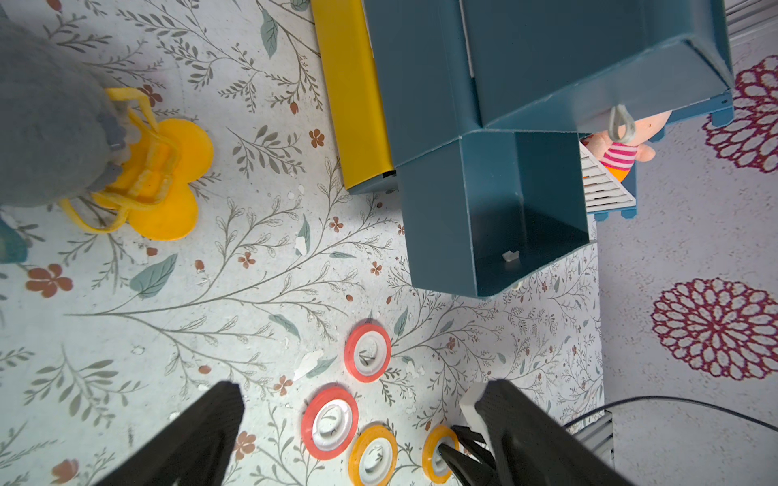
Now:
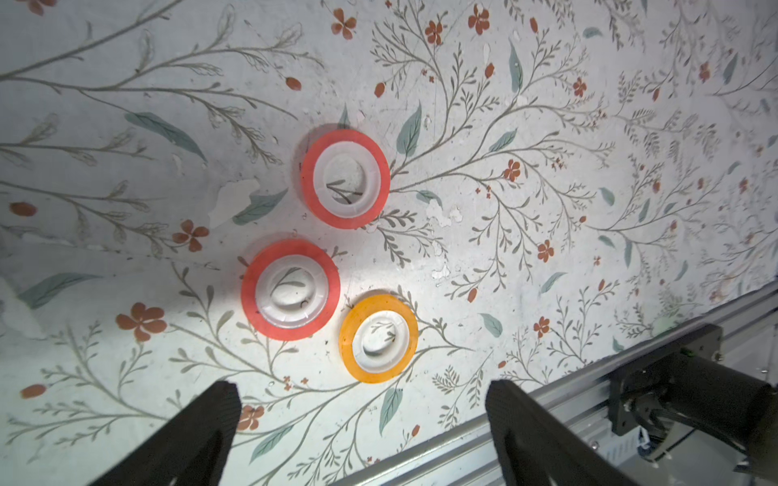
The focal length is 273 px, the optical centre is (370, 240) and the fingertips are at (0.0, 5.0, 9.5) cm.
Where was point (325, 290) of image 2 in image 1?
[349, 422]
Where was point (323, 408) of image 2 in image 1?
out of view
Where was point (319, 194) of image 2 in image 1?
[355, 360]
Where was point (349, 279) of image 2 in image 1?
[360, 414]
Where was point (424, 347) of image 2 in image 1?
[398, 465]
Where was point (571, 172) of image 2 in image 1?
[481, 343]
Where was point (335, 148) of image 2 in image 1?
[365, 334]
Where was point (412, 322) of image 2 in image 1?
[394, 446]
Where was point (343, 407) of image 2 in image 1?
out of view
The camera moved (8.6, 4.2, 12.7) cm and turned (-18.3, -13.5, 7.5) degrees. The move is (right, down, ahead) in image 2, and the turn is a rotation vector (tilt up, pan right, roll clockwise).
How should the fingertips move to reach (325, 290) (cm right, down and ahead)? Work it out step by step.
Match in image 1: (349, 422)
Lens distortion: small
With the camera's turn undone = (349, 422) rotated by (18.3, 13.5, -7.5) degrees = (428, 314)
Shift in x = 428 - 325 = 103 px
Pixels from centre = 428 - 370 = 58 px
Depth = (focal length × move right - pixels from centre × move ahead) / shift = (273 × 8.6 - 58 × 12.7) / 103 = (2347.8 - 736.6) / 103 = 1611.2 / 103 = 15.6 cm
Right of the camera ≈ -2.6 cm
Down from the camera ≈ 2.7 cm
From the fingertips = (right, down, depth) - fingertips = (-2.6, 2.7, 15.6) - (0.0, 5.0, 9.5) = (-2.6, -2.3, 6.1) cm
Would the fingertips close on that exact spot? no
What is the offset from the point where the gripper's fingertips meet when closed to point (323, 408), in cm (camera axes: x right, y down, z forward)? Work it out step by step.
Match in image 1: out of view, so can't triangulate
Estimated depth ≈ 17.4 cm
Right of the camera ≈ -2.9 cm
Down from the camera ≈ 10.1 cm
From the fingertips = (right, down, depth) - fingertips = (-2.9, 10.1, 17.4) - (0.0, 5.0, 9.5) = (-2.9, 5.1, 7.9) cm
Would the fingertips close on that exact spot? no
